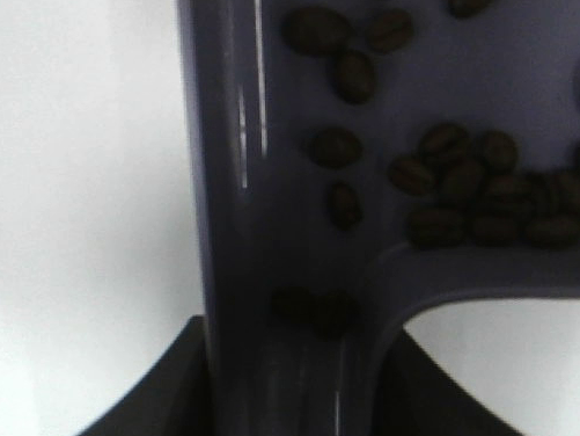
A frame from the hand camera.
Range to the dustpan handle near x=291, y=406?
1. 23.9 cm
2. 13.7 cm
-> 2
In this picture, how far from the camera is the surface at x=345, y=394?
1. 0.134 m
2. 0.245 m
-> 1
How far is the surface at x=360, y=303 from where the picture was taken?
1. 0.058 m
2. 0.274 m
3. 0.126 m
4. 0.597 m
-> 3
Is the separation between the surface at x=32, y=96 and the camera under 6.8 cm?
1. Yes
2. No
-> 2
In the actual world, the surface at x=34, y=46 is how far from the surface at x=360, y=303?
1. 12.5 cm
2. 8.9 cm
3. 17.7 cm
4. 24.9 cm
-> 2
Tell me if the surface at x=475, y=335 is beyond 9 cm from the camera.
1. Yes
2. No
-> 1
